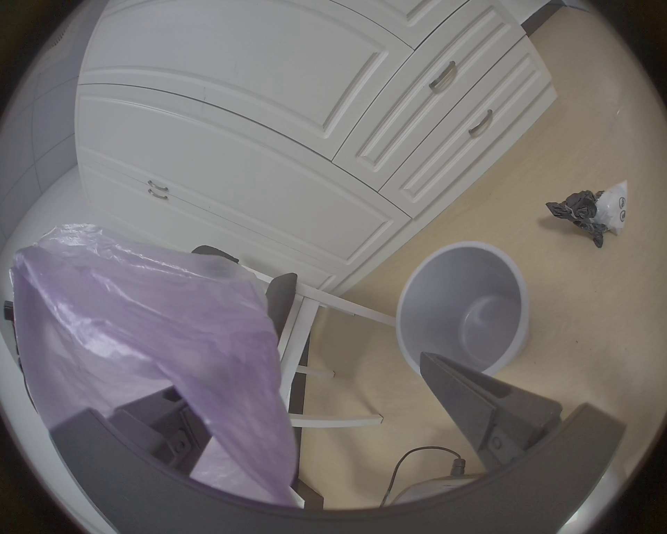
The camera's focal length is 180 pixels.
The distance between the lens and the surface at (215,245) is 766 millimeters.
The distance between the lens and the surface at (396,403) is 469 millimeters.
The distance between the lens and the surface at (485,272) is 276 millimeters.
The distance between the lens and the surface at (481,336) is 350 millimeters.
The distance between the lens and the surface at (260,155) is 479 millimeters.
